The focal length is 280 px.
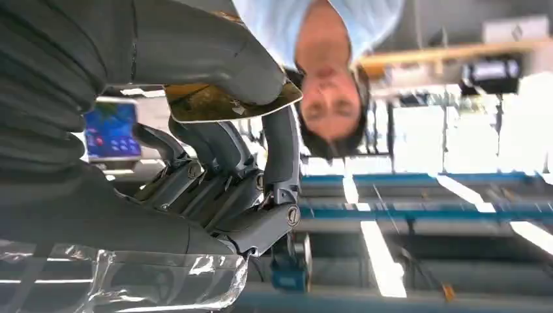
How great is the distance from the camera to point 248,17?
68.7 centimetres

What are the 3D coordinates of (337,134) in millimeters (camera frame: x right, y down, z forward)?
(131, -52, 613)

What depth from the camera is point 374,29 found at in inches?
25.12

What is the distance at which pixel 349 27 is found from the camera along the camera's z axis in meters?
0.625

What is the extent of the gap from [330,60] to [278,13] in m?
0.169

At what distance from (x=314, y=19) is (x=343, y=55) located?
10.4 centimetres

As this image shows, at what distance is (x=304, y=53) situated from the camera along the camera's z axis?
0.662 meters

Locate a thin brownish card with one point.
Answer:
(229,104)

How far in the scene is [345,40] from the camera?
2.079 ft

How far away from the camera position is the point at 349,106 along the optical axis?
1.951 ft

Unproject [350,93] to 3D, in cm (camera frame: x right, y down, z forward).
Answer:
(15.4, -13.7, 59.2)

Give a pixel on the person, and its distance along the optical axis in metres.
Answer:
(293, 19), 0.651 metres

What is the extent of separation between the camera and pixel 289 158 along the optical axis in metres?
0.135

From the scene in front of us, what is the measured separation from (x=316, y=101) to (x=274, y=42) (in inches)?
8.16

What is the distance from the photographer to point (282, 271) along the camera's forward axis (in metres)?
1.875
